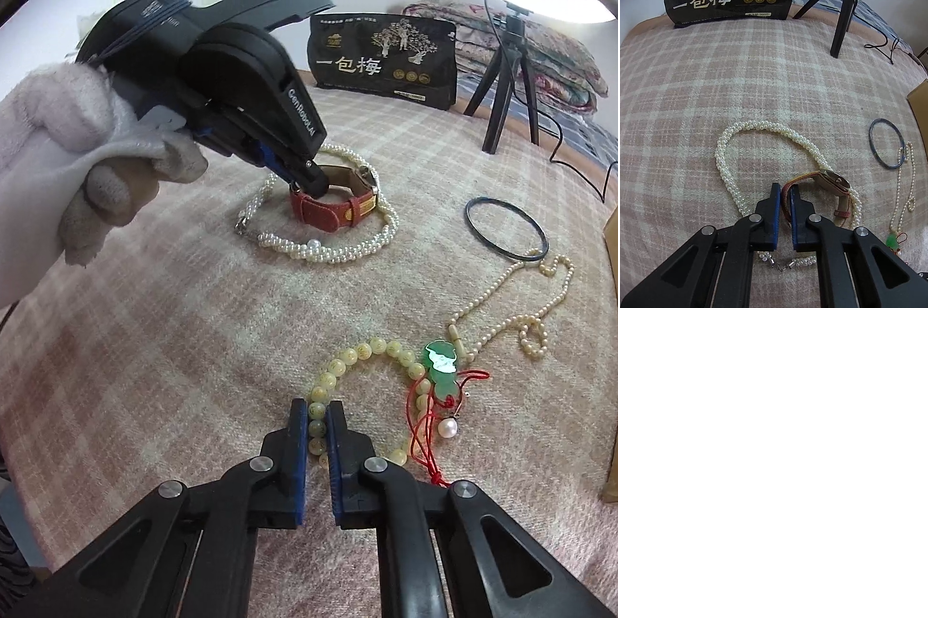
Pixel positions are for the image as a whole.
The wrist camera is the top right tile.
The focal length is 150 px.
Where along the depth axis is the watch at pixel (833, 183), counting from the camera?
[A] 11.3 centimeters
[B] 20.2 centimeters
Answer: [A] 11.3 centimeters
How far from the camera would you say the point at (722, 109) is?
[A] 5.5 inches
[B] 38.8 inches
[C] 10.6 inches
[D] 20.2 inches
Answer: [A] 5.5 inches
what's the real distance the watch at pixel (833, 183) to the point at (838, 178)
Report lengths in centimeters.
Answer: 0.6 centimeters.
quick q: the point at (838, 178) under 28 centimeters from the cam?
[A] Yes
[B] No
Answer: [A] Yes
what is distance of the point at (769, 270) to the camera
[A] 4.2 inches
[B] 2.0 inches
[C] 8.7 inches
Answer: [A] 4.2 inches
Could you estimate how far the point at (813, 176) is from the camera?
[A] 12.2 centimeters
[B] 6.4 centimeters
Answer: [A] 12.2 centimeters
